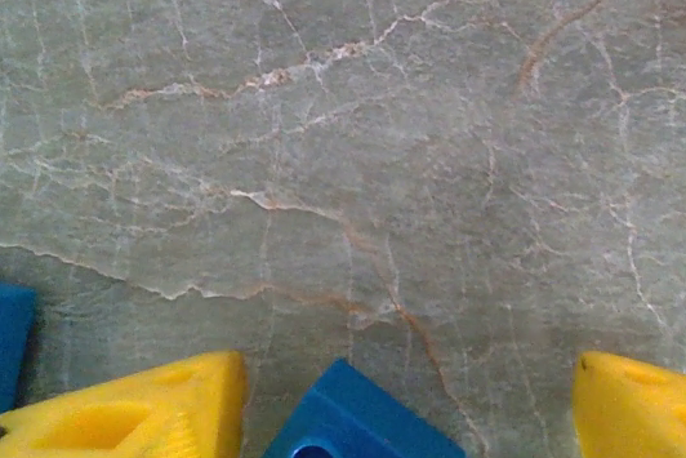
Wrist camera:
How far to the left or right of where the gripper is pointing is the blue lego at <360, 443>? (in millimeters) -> Centering the tool tip on the blue lego at <360, 443> calls for a sideways translation of 8 millimeters to the left.
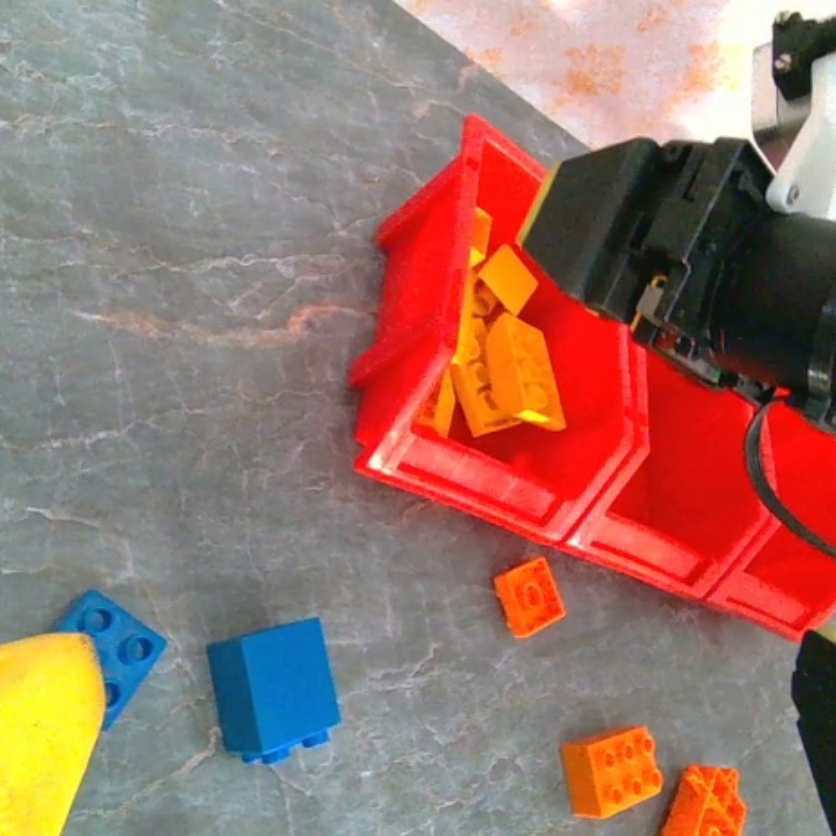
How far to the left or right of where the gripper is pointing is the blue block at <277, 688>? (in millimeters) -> Centering the tool tip on the blue block at <277, 688> calls for a sideways translation of 56 millimeters to the left.
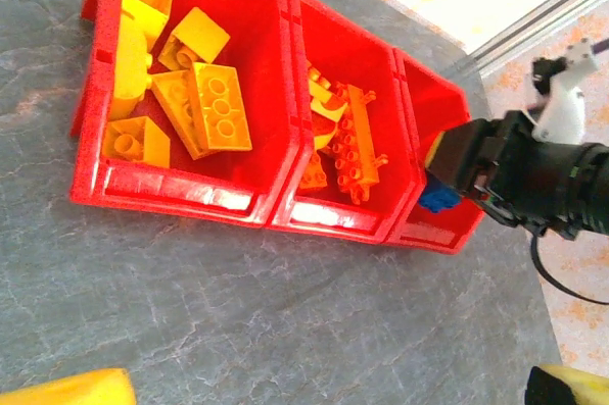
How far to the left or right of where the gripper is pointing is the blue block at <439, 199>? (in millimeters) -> Centering the tool tip on the blue block at <439, 199> calls for a sideways translation of 101 millimeters to the right.
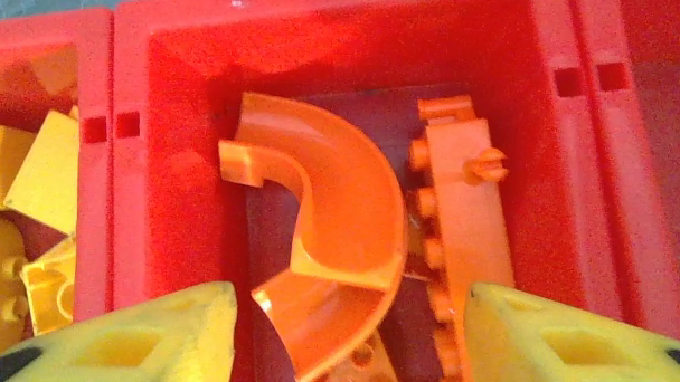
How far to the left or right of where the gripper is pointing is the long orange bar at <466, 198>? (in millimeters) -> Centering the tool tip on the long orange bar at <466, 198> calls for a sideways translation of 35 millimeters to the right.
